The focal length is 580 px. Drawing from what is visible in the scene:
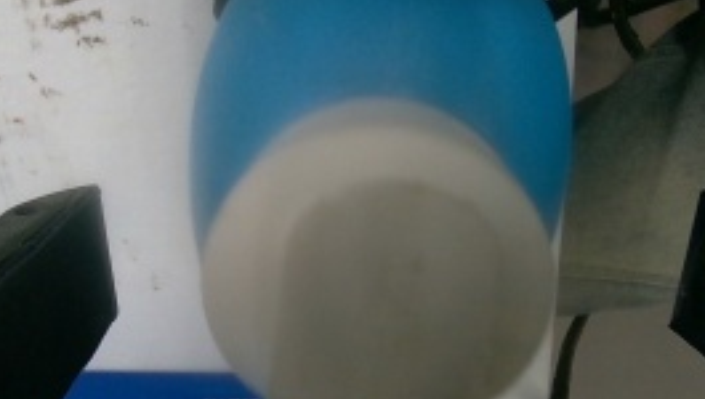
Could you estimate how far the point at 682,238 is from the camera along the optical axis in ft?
1.336

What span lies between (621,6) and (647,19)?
5.4 centimetres

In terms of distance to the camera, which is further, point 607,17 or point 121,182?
point 607,17

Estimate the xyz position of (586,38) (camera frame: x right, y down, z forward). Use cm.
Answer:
(33.0, -22.8, 82.0)

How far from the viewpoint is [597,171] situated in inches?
16.63

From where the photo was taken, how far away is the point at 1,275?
0.066 m

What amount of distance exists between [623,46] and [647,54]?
0.381 meters

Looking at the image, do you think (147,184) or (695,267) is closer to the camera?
(695,267)

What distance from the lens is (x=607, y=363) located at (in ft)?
3.526

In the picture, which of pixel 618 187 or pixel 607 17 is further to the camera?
pixel 607 17

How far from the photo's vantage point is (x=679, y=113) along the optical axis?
16.35 inches

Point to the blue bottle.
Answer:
(384, 134)

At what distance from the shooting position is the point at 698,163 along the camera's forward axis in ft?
1.319

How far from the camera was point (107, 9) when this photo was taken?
270 millimetres

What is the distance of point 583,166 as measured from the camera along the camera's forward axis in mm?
427

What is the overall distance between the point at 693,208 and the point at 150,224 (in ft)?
1.169

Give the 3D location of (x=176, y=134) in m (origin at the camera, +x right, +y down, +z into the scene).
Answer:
(-0.090, -0.033, 0.291)

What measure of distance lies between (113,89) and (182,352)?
157mm
